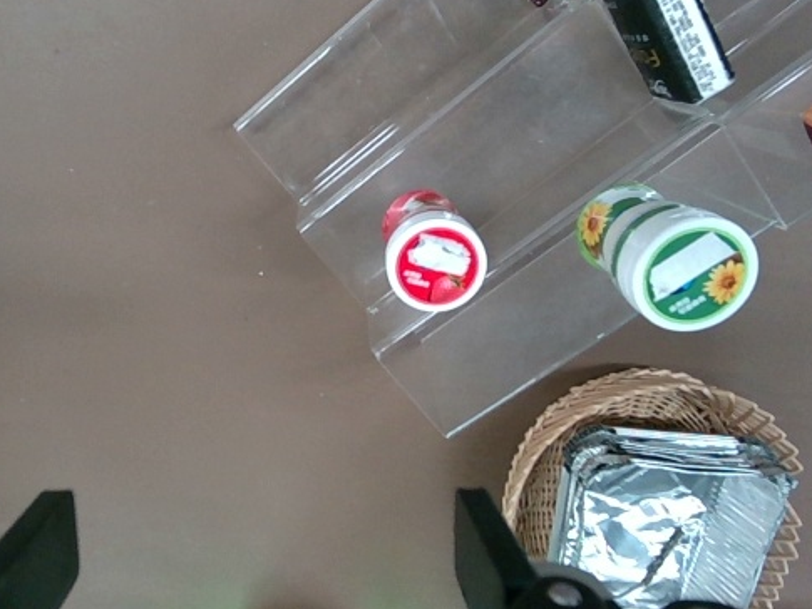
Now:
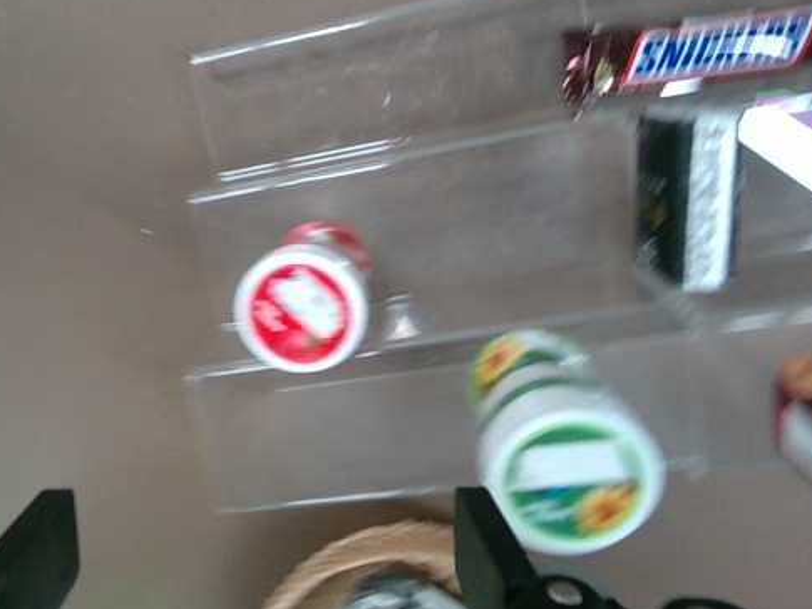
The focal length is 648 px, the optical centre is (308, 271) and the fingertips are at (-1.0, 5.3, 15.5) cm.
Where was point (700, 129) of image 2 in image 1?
out of view
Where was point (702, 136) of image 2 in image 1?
out of view
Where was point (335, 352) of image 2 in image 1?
[476, 278]
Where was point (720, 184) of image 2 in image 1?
[690, 13]
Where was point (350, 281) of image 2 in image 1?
[460, 225]
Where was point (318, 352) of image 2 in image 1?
[464, 284]
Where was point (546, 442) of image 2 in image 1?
[663, 258]
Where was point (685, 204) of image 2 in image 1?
[671, 38]
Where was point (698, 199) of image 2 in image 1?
[679, 29]
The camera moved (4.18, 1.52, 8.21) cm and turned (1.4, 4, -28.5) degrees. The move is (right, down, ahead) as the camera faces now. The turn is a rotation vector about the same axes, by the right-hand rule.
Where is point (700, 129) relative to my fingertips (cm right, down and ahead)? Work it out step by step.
In image 1: out of view, so can't triangulate
Estimated depth ≈ 26.3 cm
Right of the camera ≈ 16.1 cm
Down from the camera ≈ -5.9 cm
From the fingertips = (right, down, depth) − fingertips = (16.1, -5.9, 26.3) − (-1.0, 5.3, 15.5) = (17.1, -11.2, 10.8) cm
Would the fingertips close on that exact spot? no
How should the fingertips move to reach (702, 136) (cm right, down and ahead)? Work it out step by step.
In image 1: out of view, so can't triangulate
Estimated depth ≈ 26.3 cm
Right of the camera ≈ 16.2 cm
Down from the camera ≈ -5.6 cm
From the fingertips = (right, down, depth) − fingertips = (16.2, -5.6, 26.3) − (-1.0, 5.3, 15.5) = (17.2, -10.9, 10.8) cm
Would the fingertips close on that exact spot? no
